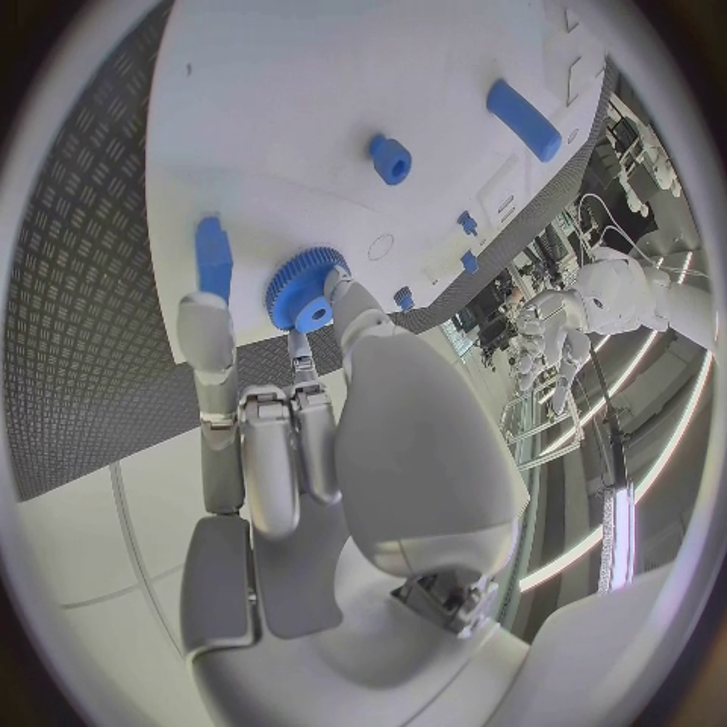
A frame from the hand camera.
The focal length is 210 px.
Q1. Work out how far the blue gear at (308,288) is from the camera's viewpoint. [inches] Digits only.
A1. 4.5

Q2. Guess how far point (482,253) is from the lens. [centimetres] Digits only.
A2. 29.9

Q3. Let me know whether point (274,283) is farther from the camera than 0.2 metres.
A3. No

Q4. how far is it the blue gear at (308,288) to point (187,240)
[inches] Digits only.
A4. 2.6

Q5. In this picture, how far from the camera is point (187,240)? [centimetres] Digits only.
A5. 6.1

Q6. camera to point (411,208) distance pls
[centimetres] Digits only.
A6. 12.1

